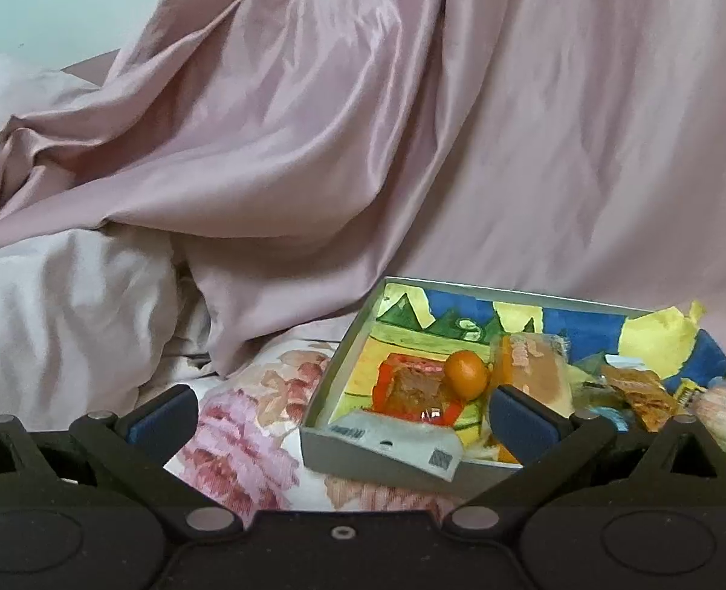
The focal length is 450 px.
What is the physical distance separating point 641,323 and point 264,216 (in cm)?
39.2

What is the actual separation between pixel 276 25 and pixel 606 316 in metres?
0.462

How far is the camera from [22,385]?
8.58 inches

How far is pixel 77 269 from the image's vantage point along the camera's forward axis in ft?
0.893

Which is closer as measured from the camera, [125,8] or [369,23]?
[369,23]

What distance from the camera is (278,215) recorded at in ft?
1.184

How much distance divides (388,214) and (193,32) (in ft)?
0.898

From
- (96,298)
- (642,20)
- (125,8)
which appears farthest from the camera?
(125,8)

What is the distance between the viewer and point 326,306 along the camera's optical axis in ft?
1.494

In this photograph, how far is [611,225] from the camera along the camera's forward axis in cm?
46.5

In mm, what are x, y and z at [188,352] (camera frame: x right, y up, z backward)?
(-169, -57, -415)

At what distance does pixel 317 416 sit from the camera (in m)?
0.277

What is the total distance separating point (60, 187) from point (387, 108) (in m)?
0.344

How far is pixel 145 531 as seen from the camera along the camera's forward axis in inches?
2.18

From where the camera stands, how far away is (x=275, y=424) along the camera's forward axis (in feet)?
1.017

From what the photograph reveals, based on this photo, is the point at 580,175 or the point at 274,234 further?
the point at 580,175

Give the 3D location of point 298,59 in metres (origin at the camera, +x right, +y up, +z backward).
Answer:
(-0.063, 0.239, -0.412)
